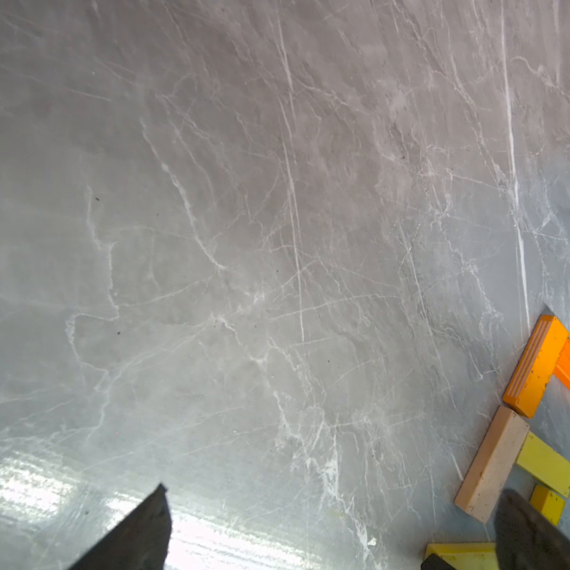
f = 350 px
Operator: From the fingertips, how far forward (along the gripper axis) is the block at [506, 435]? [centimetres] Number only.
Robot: 16.2
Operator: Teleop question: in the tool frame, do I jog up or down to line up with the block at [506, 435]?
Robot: down
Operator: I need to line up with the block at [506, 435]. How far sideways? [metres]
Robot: right: 0.146
